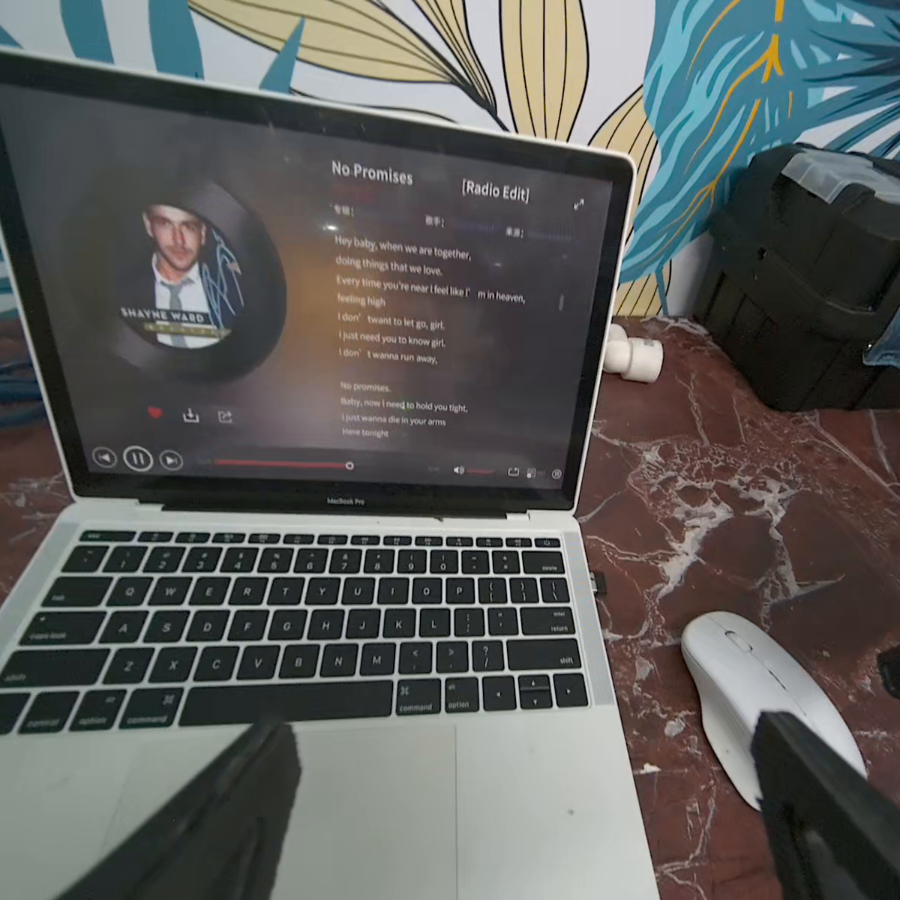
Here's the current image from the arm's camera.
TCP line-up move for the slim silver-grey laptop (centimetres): left 10.7 / up 3.9
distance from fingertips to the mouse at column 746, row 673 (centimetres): 21.9
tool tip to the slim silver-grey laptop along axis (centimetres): 20.6
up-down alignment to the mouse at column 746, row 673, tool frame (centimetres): down 13.4
